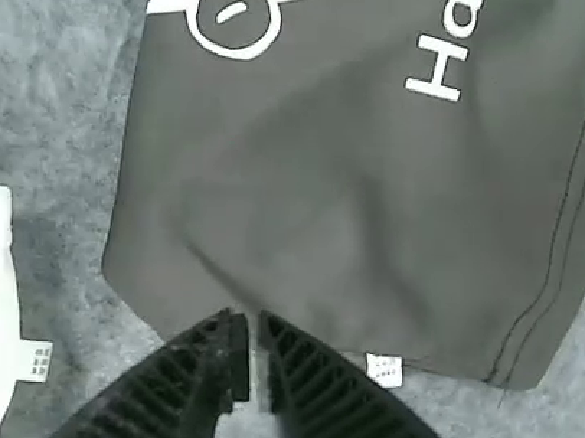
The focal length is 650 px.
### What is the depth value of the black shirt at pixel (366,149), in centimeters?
About 22.5 cm.

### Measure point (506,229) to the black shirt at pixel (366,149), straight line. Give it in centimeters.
About 6.4 cm.

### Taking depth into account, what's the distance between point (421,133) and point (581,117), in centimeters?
About 6.1 cm.

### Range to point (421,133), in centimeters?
About 22.4 cm.

